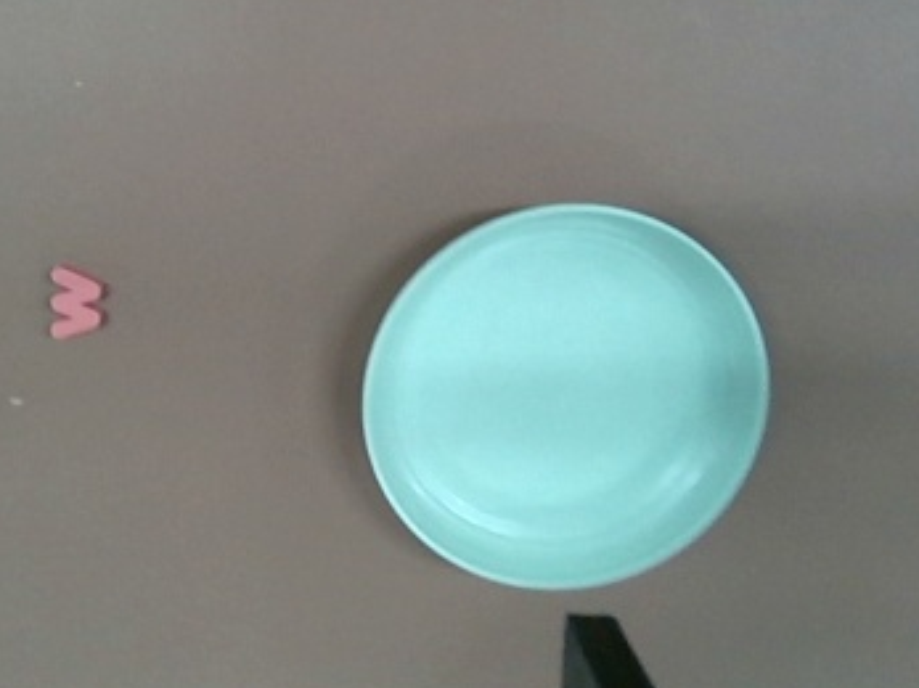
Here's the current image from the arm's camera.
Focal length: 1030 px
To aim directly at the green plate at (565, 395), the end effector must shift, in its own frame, down.
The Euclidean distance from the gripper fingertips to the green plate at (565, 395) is 0.375 m.
